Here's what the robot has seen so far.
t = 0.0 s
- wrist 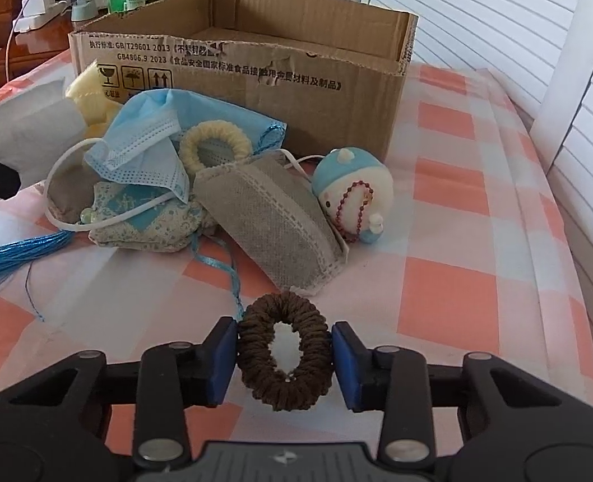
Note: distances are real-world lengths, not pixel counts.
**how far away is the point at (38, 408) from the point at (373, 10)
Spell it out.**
Forty-seven centimetres

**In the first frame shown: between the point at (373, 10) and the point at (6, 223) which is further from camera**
The point at (373, 10)

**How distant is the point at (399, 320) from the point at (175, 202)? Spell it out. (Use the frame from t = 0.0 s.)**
Thirteen centimetres

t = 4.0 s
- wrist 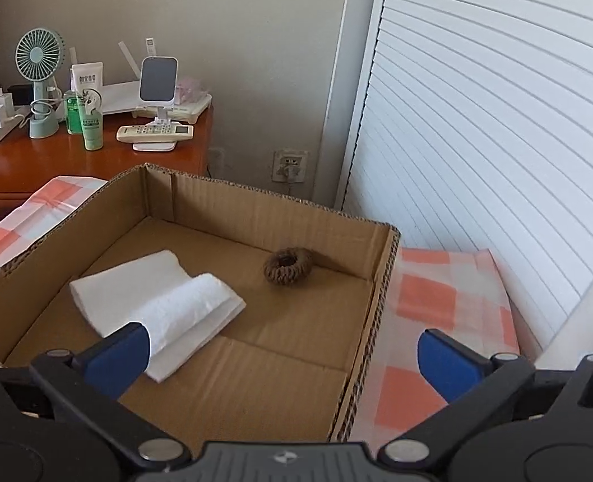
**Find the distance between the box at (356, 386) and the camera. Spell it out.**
Twenty-one centimetres

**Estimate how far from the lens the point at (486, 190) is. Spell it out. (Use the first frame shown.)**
Twenty-nine centimetres

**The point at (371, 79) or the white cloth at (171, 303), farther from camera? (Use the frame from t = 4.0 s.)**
The point at (371, 79)

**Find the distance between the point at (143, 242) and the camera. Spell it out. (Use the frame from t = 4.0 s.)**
Thirty-eight centimetres

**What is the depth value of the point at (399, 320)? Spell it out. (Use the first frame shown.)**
Twenty centimetres

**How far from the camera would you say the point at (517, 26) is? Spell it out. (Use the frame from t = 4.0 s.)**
Thirty-seven centimetres

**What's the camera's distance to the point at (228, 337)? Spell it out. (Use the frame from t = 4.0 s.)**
Thirty-one centimetres

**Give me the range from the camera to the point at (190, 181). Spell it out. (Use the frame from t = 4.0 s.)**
Thirty-eight centimetres

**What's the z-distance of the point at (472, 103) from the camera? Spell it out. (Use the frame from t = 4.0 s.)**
Forty-eight centimetres

